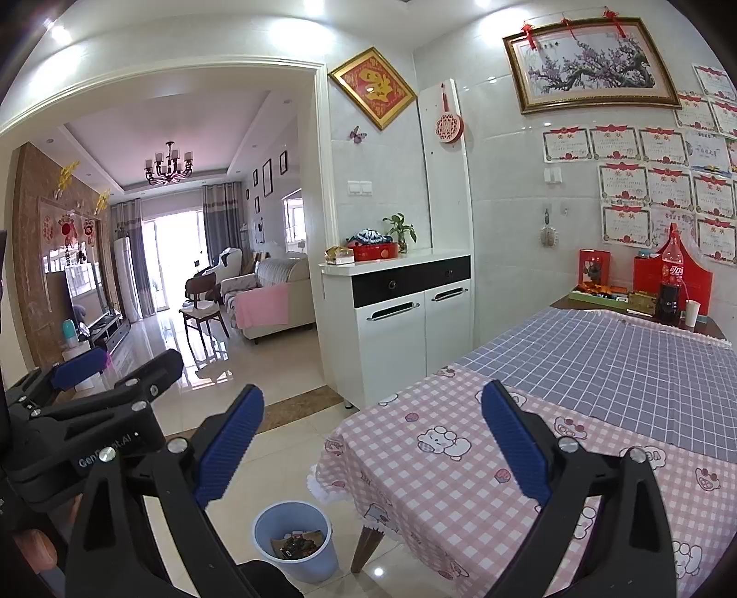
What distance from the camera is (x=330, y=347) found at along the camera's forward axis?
1639 millimetres

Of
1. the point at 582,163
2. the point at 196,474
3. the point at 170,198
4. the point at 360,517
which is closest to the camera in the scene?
the point at 196,474

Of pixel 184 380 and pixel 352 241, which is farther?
pixel 184 380

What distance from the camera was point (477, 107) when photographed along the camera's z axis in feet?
4.44

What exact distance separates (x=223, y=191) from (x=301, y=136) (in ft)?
15.68

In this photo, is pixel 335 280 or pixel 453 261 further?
pixel 453 261

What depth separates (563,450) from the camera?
0.06 m

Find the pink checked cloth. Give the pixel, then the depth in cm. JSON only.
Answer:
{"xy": [461, 460], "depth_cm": 34.0}

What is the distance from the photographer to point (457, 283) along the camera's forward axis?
1.67 meters

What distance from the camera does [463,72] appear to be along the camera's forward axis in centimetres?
131.7

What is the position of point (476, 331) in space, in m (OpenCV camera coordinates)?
(0.713, 0.159, 1.834)

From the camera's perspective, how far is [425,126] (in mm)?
1684

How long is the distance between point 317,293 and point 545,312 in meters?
1.26

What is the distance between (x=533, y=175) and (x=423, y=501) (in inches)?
62.39

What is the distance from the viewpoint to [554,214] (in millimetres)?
1208

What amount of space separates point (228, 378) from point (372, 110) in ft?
7.51

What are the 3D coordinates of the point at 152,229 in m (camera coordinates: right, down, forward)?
(-4.477, -1.607, 4.389)

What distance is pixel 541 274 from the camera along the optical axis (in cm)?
136.3
